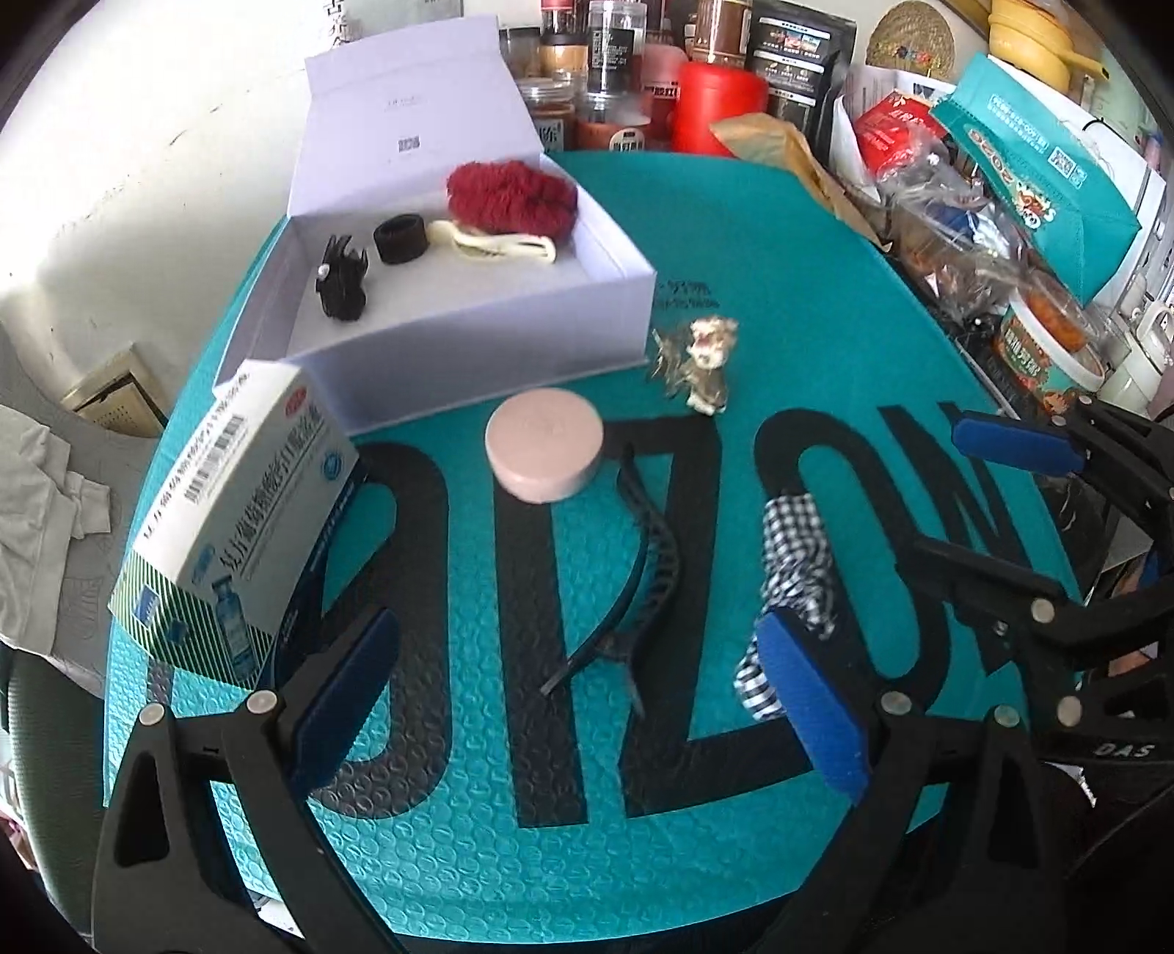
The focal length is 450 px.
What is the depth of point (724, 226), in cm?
35.0
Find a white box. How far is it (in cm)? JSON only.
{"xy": [409, 104], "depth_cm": 31.2}
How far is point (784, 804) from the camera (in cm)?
12.3
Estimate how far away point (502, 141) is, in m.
0.310
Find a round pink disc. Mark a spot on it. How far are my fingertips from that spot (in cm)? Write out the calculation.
Where the fingertips would meet: at (580, 590), depth ≈ 13.1 cm
Round pink disc: at (544, 439), depth ≈ 19.1 cm
Forward = object depth − fingertip depth = 19.1 − 13.1 = 6.0 cm
Right of the fingertips ≈ -1.5 cm
Down from the fingertips ≈ -4.9 cm
Distance = √(forward² + right² + down²) = √(6.0² + (-1.5)² + (-4.9)²) = 7.9 cm
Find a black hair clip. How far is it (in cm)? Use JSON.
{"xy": [340, 273], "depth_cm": 25.3}
